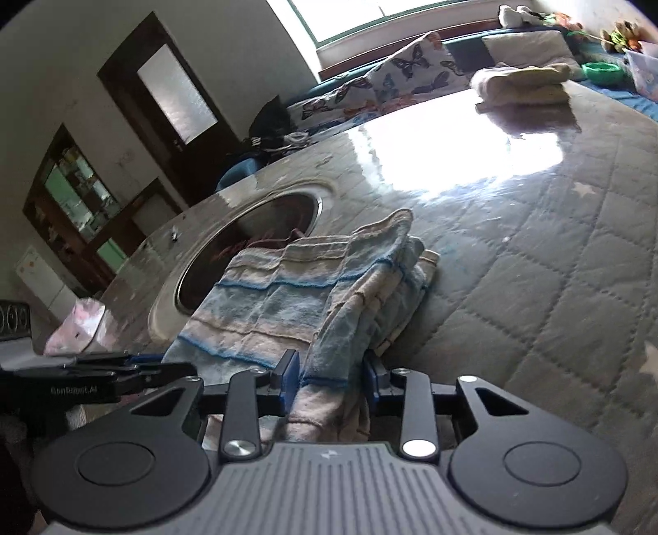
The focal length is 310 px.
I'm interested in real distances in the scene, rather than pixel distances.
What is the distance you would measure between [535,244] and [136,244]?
12.026 feet

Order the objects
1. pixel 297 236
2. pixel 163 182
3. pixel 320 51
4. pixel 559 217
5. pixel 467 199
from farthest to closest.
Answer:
pixel 163 182 > pixel 320 51 > pixel 297 236 > pixel 467 199 > pixel 559 217

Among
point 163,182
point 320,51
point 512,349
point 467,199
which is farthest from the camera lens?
point 163,182

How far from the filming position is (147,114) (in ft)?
7.22

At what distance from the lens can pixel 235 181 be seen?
1.52m

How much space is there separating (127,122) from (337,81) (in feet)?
6.46

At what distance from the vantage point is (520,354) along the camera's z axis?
131 mm

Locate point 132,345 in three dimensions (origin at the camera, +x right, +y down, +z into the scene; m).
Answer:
(-0.268, 0.082, 0.347)

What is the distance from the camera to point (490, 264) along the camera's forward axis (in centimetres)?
17.8

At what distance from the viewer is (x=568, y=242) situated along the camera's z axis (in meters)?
0.15

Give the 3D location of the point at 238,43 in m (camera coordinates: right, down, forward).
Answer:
(-0.651, -1.724, 1.593)

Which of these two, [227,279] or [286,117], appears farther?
[286,117]

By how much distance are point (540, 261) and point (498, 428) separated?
146 millimetres

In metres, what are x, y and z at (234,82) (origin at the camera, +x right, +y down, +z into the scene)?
(-0.708, -1.502, 1.823)

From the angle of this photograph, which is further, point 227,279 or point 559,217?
point 227,279

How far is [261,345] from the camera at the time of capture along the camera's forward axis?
7.02 inches

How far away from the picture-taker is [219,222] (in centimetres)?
52.7

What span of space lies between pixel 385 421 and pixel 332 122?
1912mm

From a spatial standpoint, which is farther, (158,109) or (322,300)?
(158,109)

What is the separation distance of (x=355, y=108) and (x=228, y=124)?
1059 mm

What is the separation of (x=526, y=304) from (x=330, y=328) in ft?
0.36

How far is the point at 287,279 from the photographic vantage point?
20.4 centimetres

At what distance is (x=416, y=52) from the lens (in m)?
1.38
